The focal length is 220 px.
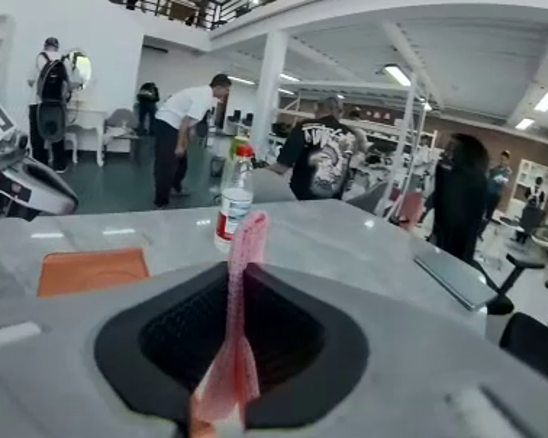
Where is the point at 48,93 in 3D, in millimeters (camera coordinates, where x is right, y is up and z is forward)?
(-2290, 1114, 1267)

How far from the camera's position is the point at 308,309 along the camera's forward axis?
78 mm

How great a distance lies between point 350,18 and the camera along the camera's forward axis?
69.23 inches

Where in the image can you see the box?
(89, 270)

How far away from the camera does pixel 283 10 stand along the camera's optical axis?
2.202 meters

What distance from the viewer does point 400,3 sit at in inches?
51.51

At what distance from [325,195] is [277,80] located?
7.885ft

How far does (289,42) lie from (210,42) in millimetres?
2014

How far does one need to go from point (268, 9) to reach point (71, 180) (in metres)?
3.570

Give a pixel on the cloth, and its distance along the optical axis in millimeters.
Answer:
[234, 328], 114 millimeters

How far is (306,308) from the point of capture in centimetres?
7.9

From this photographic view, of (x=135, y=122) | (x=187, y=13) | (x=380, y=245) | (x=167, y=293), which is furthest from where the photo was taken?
(x=187, y=13)

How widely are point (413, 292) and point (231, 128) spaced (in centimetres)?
480.4

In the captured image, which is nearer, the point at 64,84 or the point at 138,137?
the point at 64,84

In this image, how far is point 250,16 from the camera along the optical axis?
8.518 ft

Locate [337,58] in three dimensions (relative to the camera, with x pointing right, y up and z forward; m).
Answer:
(1.405, 3.114, 3.620)

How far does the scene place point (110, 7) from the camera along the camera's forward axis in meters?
1.534

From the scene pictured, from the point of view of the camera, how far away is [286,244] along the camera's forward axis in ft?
1.852

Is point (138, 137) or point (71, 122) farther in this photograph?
point (138, 137)
